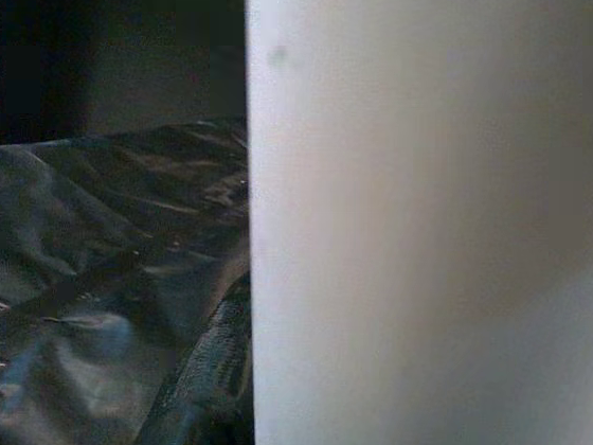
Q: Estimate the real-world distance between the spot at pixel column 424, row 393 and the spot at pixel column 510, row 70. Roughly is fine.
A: 4 cm
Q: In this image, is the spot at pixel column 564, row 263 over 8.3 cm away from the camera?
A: nope
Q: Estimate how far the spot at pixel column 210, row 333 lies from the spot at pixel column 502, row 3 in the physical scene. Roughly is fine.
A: 6 cm
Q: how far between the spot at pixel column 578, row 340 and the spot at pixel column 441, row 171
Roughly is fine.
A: 3 cm
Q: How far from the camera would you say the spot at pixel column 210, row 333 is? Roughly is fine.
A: 7 cm
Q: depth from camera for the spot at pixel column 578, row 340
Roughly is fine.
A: 6 cm
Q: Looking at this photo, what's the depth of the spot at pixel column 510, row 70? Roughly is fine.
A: 5 cm
